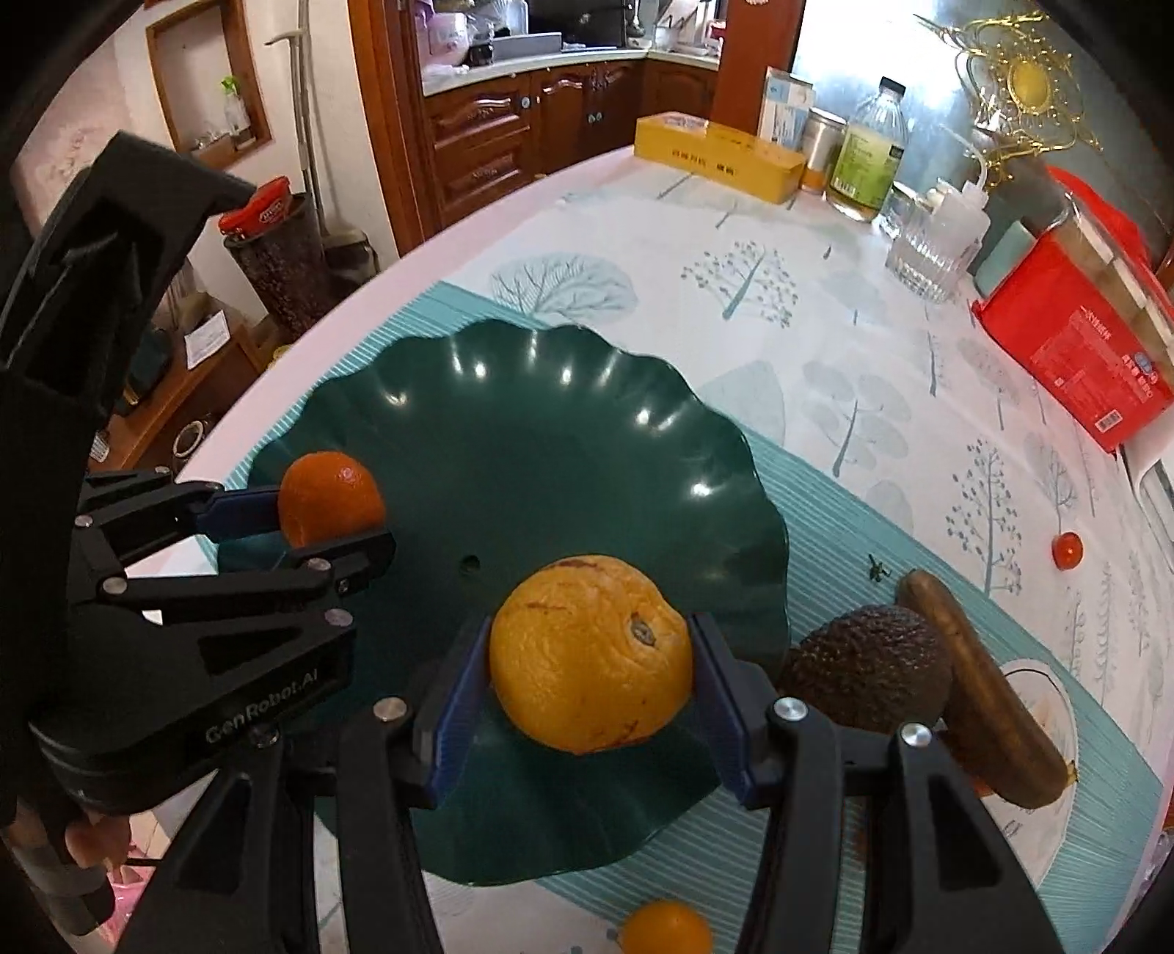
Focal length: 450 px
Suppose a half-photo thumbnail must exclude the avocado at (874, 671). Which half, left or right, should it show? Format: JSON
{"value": "left"}
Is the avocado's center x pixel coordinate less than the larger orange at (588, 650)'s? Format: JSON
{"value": "no"}
